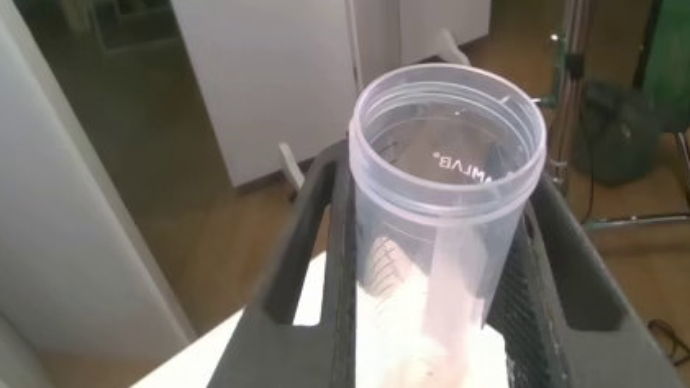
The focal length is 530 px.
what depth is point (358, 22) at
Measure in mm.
Maybe 1311 millimeters.
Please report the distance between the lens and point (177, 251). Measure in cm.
Estimated at 138.8 centimeters.
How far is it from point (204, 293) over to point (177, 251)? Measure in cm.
Just about 16.7 centimeters.
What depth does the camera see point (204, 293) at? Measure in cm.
Roughly 128.4 centimeters from the viewpoint.
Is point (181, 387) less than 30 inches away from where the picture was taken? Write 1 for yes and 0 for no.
1
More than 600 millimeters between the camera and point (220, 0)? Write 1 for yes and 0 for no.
1
